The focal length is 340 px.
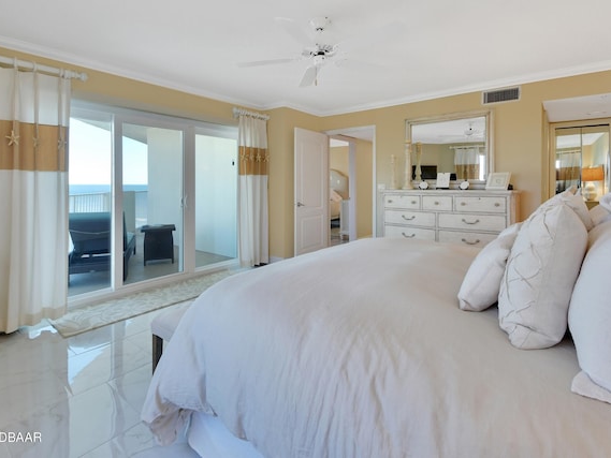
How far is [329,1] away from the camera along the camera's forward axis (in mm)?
2358

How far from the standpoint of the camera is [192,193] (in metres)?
4.51

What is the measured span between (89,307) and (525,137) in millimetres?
5175

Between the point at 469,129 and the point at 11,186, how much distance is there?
487cm

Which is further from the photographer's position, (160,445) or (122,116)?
(122,116)

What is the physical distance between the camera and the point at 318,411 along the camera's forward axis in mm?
961

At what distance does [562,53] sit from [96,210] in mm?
4983

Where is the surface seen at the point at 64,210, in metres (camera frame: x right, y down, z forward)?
(-2.20, -0.17, 3.05)

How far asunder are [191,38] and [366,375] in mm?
3042

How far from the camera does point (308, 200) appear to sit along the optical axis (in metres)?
5.37

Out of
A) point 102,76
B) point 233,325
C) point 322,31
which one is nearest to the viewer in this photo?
point 233,325

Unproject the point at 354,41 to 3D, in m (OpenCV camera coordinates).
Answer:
(0.35, -1.36, 2.45)

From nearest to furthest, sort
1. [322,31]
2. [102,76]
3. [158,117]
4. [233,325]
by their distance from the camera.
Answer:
[233,325]
[322,31]
[102,76]
[158,117]

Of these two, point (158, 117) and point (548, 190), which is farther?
point (548, 190)

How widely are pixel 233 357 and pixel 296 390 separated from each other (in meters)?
0.29

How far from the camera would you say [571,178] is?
5.10 metres

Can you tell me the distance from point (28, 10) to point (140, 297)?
270 centimetres

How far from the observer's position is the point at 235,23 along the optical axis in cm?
263

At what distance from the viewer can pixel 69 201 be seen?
10.8ft

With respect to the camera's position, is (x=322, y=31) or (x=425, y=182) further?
(x=425, y=182)

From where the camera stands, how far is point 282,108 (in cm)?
500

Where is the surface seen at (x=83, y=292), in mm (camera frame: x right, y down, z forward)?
(-2374, 677, 3563)

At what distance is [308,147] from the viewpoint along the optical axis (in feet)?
17.2
